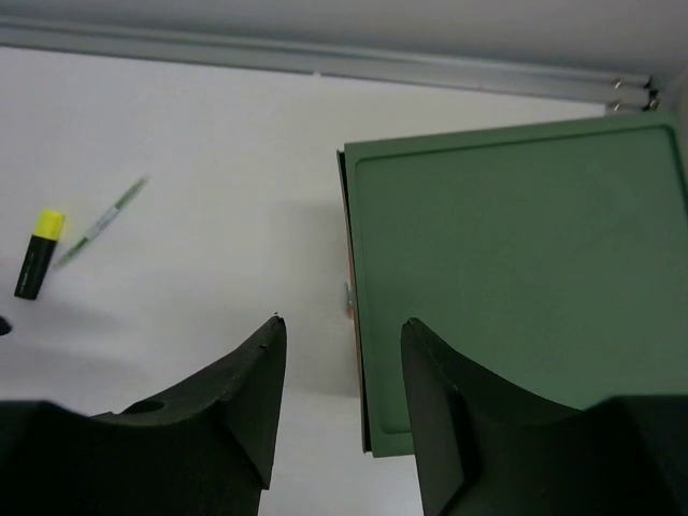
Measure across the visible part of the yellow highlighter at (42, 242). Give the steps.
True size ≈ 10.5 cm
Endpoints: (23, 298), (54, 210)
Apparent size = √((54 − 23)² + (298 − 210)²) = 93 px
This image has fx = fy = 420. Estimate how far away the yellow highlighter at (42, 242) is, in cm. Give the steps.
Depth = focal length × true size / apparent size = 420 × 10.5 / 93 = 47.4 cm
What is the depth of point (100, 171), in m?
0.507
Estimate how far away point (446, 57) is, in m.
0.518
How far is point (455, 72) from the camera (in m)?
0.510
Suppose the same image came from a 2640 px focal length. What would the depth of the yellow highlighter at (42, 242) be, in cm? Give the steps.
Depth = focal length × true size / apparent size = 2640 × 10.5 / 93 = 298.1 cm
